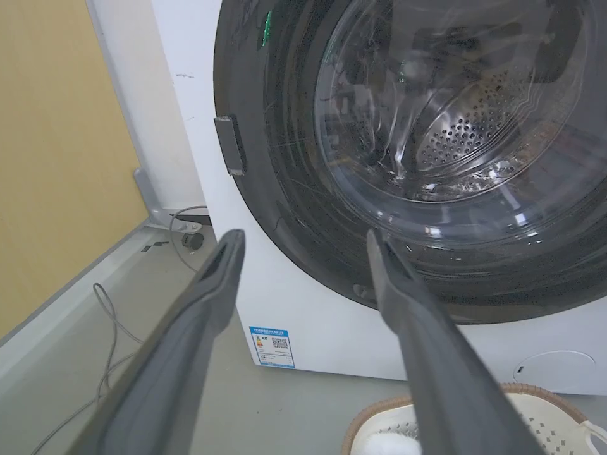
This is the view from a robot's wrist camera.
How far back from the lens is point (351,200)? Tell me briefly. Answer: 0.373 m from the camera.
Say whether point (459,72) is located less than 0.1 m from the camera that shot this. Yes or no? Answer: no
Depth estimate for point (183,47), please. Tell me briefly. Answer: The depth is 0.299 m.
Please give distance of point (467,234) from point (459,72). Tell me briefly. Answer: Somewhere around 0.182 m.
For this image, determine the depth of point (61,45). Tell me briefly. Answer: Roughly 0.701 m from the viewpoint.
